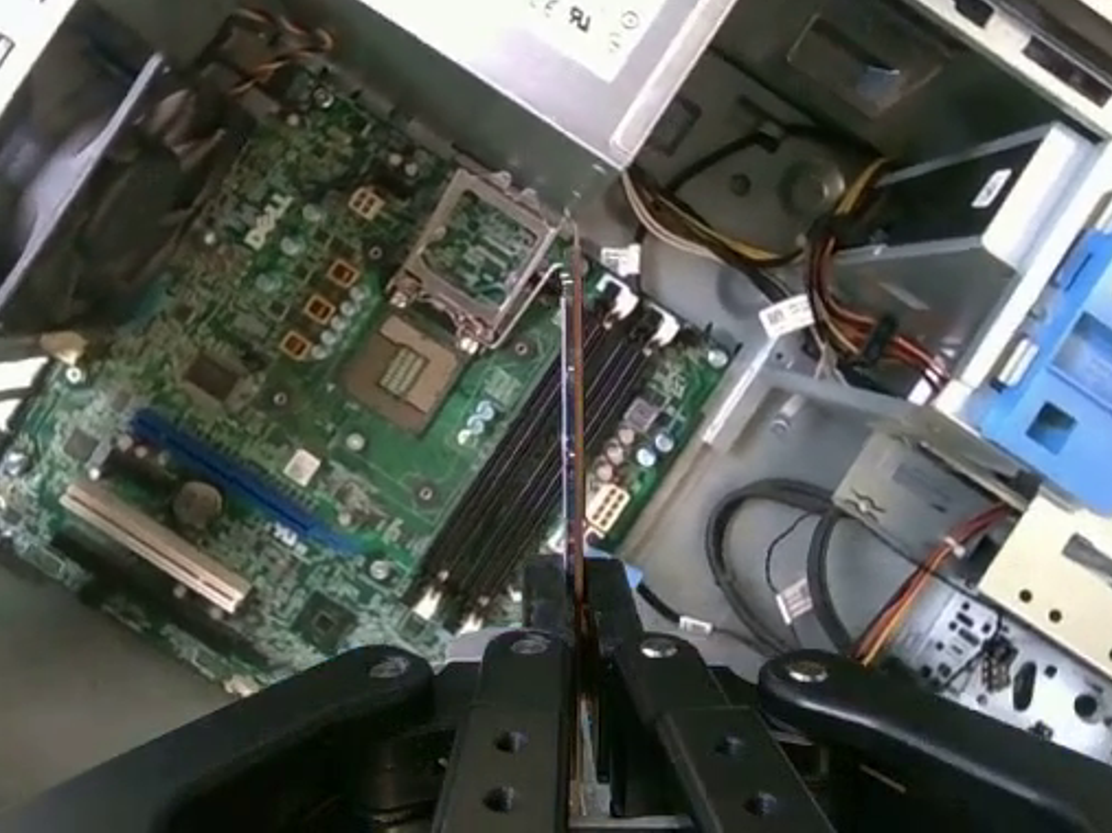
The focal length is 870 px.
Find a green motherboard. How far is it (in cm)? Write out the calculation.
Pixel: (273, 349)
Edge pixels: (164, 644), (455, 165)
Size in pixels = sqrt((455 - 164)^2 + (644 - 165)^2) = 560 px
Physical size ≈ 24.3 cm
Depth = focal length * physical size / size in pixels = 870 * 24.3 / 560 = 37.8 cm
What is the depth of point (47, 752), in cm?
28.8
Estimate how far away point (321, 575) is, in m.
0.375
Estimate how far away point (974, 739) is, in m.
0.090
